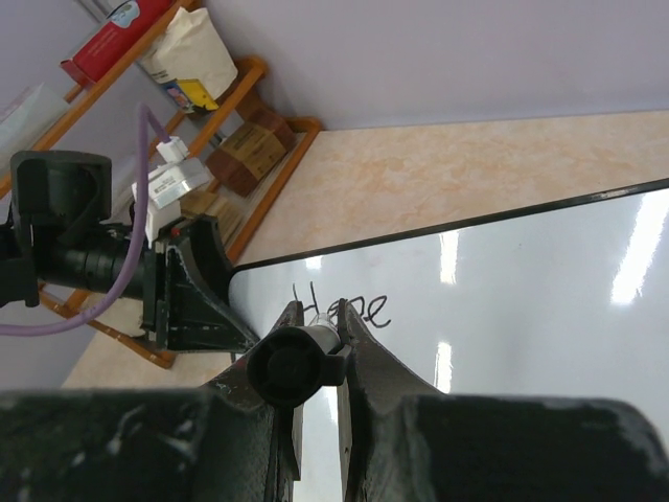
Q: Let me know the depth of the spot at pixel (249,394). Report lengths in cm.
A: 7.2 cm
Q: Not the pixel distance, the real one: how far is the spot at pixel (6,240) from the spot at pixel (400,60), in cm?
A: 51.6 cm
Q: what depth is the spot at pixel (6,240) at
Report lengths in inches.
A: 12.9 in
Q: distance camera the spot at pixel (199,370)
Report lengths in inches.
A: 22.9 in
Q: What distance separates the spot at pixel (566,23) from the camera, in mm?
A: 448 mm
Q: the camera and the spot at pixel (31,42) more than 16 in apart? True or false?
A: true
